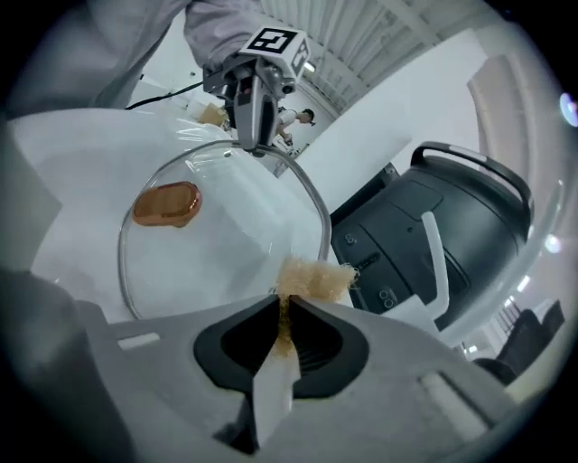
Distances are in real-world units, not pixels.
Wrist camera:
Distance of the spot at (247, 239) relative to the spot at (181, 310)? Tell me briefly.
~6.8 inches
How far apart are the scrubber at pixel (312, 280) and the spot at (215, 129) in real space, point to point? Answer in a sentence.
I'd say 18.5 inches.
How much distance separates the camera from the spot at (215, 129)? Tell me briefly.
13.1 inches, roughly.
